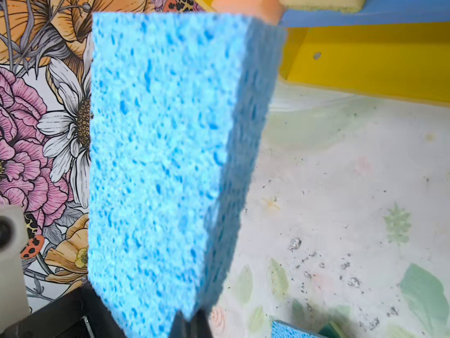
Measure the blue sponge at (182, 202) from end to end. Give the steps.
Physical span ≈ 8.1 cm
Opposite edges: (179, 310), (190, 14)
Span in pixels = √((190 - 179)² + (310 - 14)²) = 296 px
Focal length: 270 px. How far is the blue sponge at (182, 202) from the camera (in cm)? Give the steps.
Distance from the camera = focal length × physical span / span in pixels = 270 × 8.1 / 296 = 7.4 cm
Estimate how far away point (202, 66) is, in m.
0.069
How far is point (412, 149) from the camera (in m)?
0.272
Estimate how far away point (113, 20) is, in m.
0.095
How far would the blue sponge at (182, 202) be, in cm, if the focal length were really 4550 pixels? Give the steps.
Distance from the camera = focal length × physical span / span in pixels = 4550 × 8.1 / 296 = 124.5 cm
